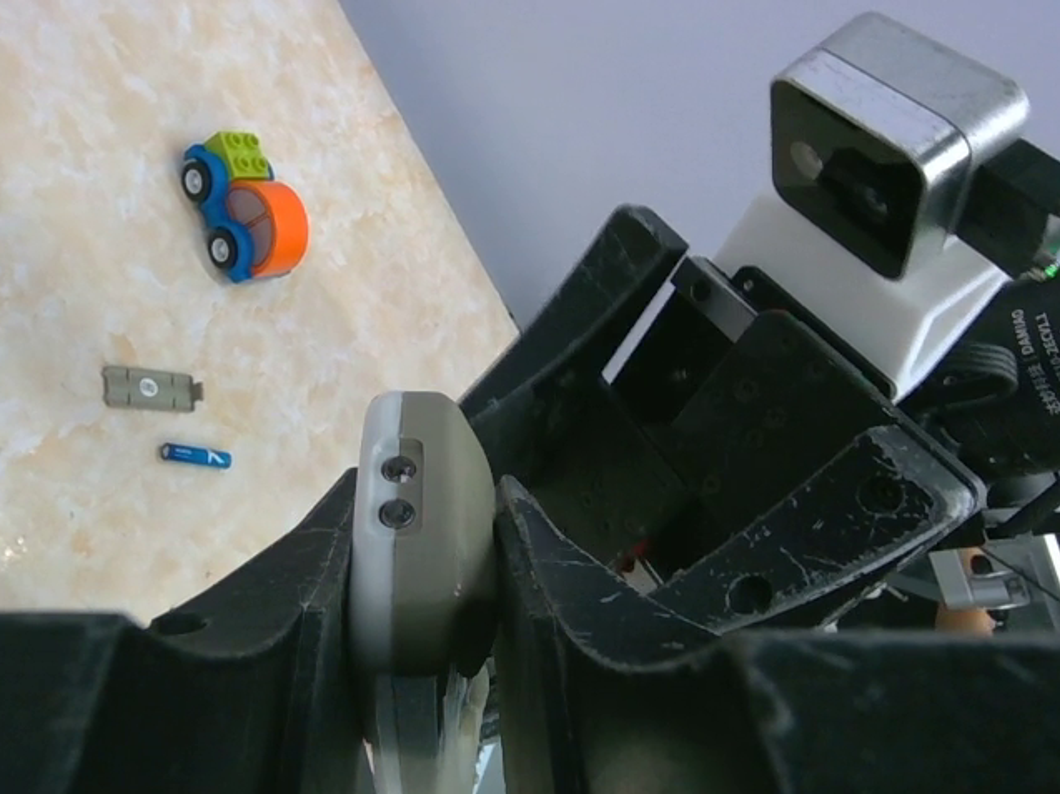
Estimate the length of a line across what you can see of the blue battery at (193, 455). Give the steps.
True size ≈ 4.4 cm
Endpoints: (159, 451), (232, 461)
Apparent size = √((232 - 159)² + (461 - 451)²) = 74 px
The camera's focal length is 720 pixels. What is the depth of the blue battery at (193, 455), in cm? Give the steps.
Distance = focal length · true size / apparent size = 720 · 4.4 / 74 = 42.8 cm
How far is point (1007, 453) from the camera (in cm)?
19.3
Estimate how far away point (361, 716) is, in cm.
10.4
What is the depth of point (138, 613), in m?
0.384
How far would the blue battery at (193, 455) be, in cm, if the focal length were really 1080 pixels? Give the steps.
Distance = focal length · true size / apparent size = 1080 · 4.4 / 74 = 64.2 cm
